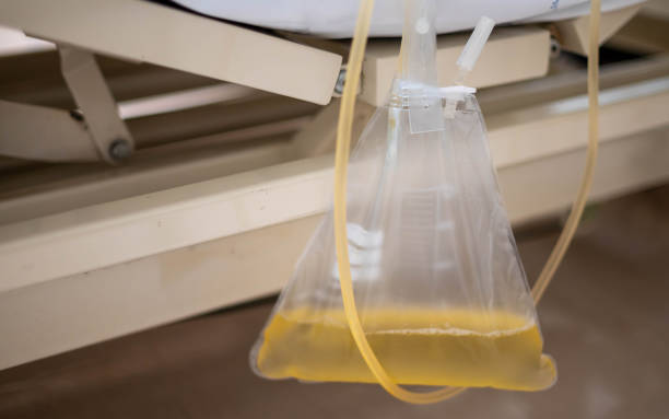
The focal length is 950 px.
the white plastic fitting at <474, 45> est. width: 1.1cm
the white plastic fitting at <474, 45> len: 4.1cm
further back: the metal bracket at <95, 104> or the white plastic fitting at <474, 45>: the metal bracket
measured depth of the yellow urine in bag: 65.0cm
